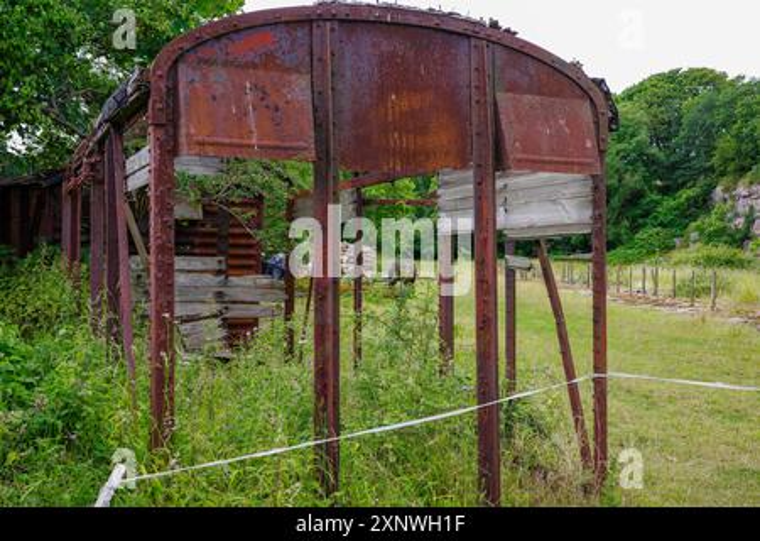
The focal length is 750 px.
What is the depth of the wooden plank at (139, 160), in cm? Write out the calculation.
Edges: (148, 146), (126, 175)
Physical span: about 28.7 cm
Span in pixels = sqrt((148 - 126)^2 + (175 - 146)^2) = 36 px
Distance from the camera = focal length * physical span / span in pixels = 750 * 28.7 / 36 = 597.9 cm
